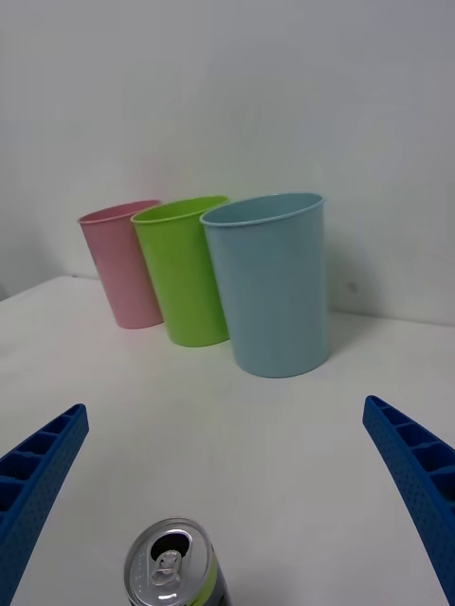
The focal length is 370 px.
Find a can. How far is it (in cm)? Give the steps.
Location: (172, 561)
Edges: (125, 561), (217, 561)
Apparent size = 217 - 125 = 92 px
Actual size ≈ 5.4 cm
Distance = focal length × actual size / apparent size = 370 × 5.4 / 92 = 21.7 cm
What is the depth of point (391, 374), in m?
0.477
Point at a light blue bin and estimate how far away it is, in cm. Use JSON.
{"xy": [269, 268], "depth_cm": 44.3}
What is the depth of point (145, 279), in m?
0.689
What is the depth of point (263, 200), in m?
0.559
